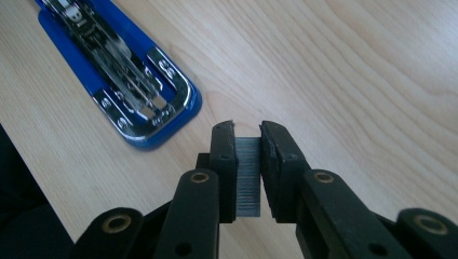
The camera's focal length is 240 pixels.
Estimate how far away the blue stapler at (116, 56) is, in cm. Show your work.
Physical size: about 5.3 cm
Edges: (84, 85), (143, 33)
Size in pixels = sqrt((143 - 84)^2 + (85 - 33)^2) = 79 px
Depth = focal length * physical size / size in pixels = 240 * 5.3 / 79 = 16.1 cm
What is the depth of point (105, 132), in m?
0.160
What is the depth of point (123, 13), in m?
0.167
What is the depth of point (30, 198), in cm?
26.1
